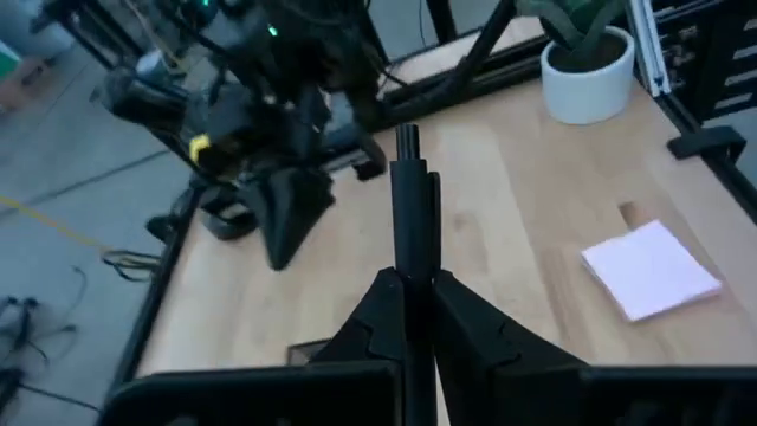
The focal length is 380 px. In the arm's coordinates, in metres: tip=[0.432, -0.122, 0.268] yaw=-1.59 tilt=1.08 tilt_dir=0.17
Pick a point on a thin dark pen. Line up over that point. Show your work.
Thin dark pen: at (408, 201)
Going straight down, the gripper lands at: (417, 283)
Gap right in the image ≈ 0.005 m (measured parallel to the ground, though from here the point appears left of the landing spot)
Gap up in the image ≈ 0.012 m
Image right, in the arm's axes = (cos(yaw), sin(yaw)) = (cos(-1.59), sin(-1.59)) = (-0.019, -1.000)
Image up, in the arm's axes = (-sin(yaw), cos(yaw)) = (1.000, -0.019)
Move = gap right × image right + gap up × image up = 0.005 × (-0.019, -1.000) + 0.012 × (1.000, -0.019) = (0.012, -0.005) m
New position = tip + move = (0.432, -0.122) + (0.012, -0.005) = (0.444, -0.127) m
Distance to move = √(0.012² + (-0.005)²) = 0.013 m
Lined up before the move (within 0.02 m)? 0.013 < 0.02, so yes
